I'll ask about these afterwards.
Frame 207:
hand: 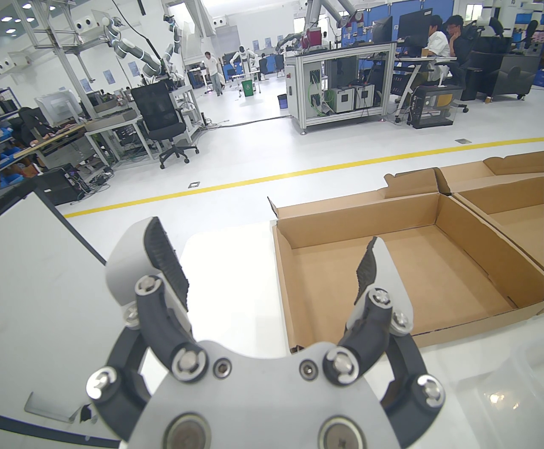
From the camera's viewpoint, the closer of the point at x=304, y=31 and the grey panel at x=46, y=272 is the grey panel at x=46, y=272.
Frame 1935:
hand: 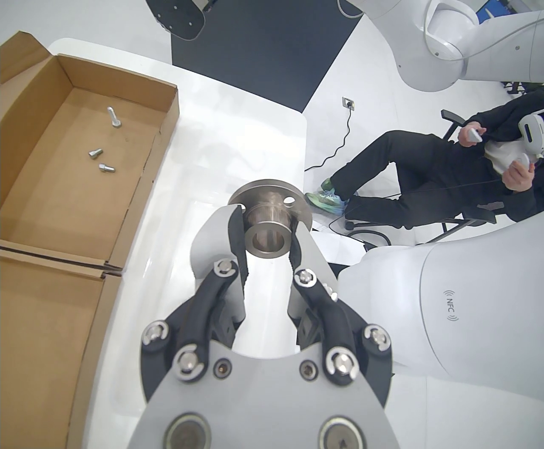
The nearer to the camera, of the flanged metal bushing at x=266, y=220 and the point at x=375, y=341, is the point at x=375, y=341.
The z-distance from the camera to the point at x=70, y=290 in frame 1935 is 0.3 metres.
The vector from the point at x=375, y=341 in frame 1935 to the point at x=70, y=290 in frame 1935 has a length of 0.4 metres.
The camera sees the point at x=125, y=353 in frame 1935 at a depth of 0.3 metres.
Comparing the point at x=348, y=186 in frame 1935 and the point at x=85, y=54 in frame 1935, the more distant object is the point at x=348, y=186 in frame 1935.
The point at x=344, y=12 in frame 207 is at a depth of 2.8 metres.
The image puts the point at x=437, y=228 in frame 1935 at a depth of 1.6 metres.
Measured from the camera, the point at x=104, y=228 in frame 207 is 2.0 metres away.
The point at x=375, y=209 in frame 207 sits 0.4 metres from the camera.
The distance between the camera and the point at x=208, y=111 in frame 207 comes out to 4.6 metres.
